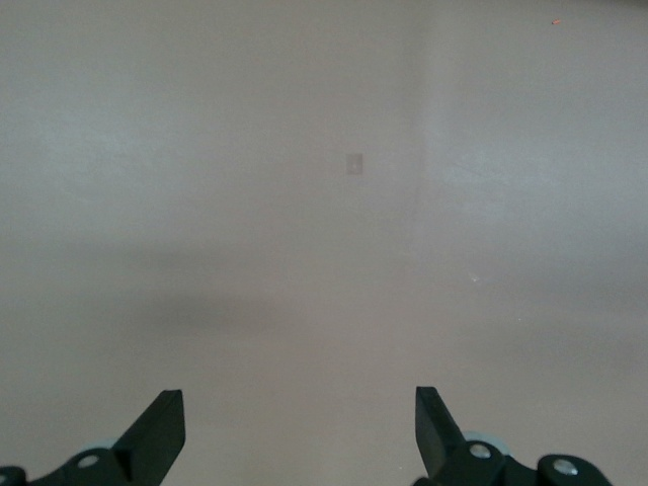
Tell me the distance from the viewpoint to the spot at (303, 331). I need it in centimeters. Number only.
58.9
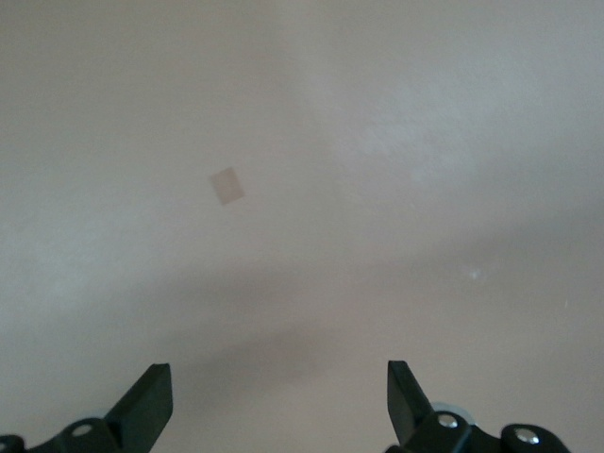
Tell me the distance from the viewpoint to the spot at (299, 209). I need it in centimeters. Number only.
33.5
